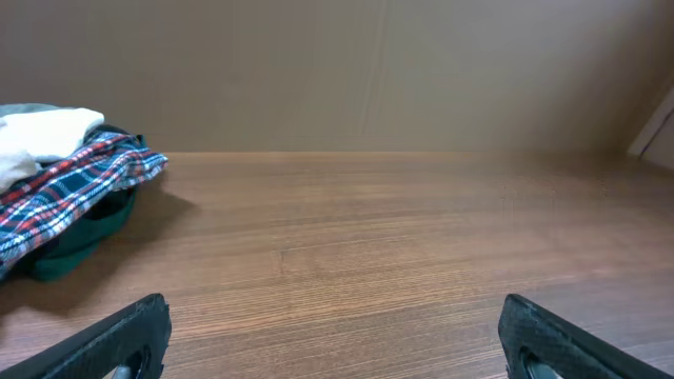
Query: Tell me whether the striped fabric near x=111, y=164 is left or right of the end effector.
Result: Left.
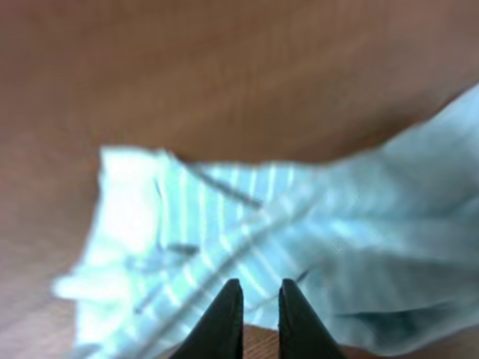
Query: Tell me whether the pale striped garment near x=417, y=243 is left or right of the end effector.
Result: Right.
